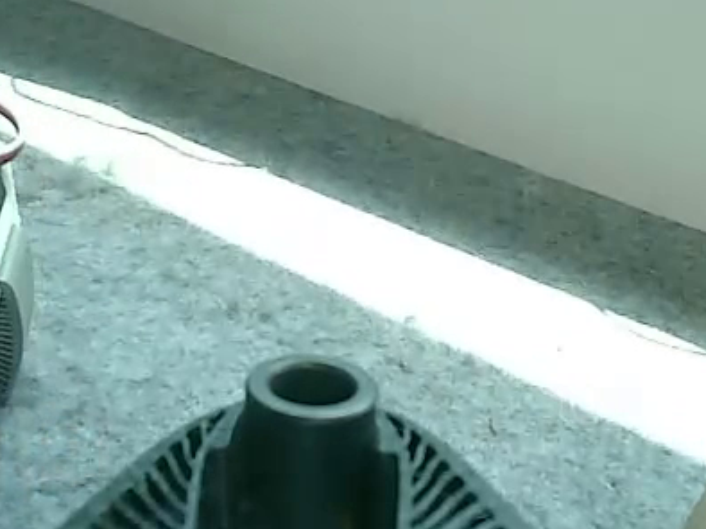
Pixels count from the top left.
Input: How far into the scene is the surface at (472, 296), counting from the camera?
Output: 369 millimeters.
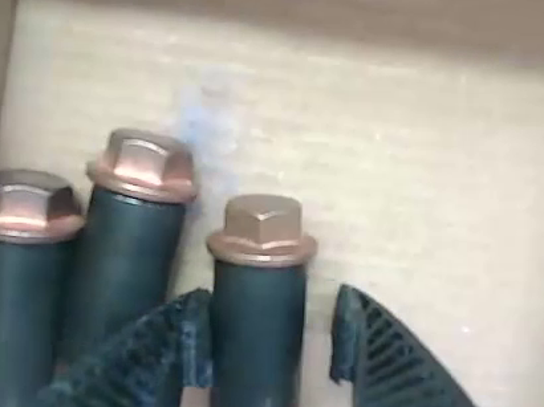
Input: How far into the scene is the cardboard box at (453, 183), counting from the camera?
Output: 121 millimeters.
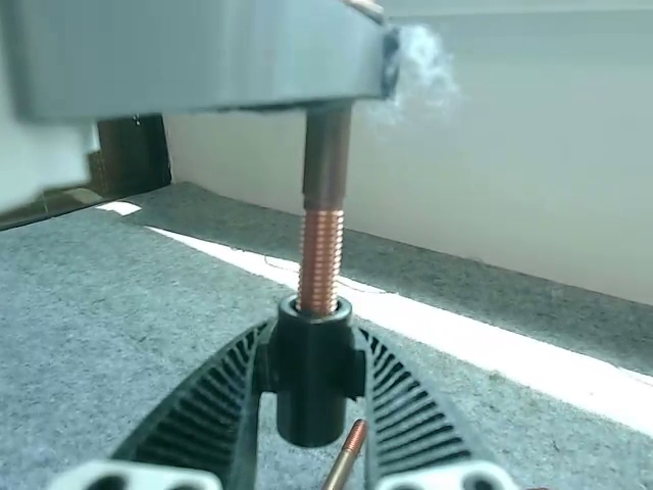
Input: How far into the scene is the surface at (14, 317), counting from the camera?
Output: 414 millimeters.
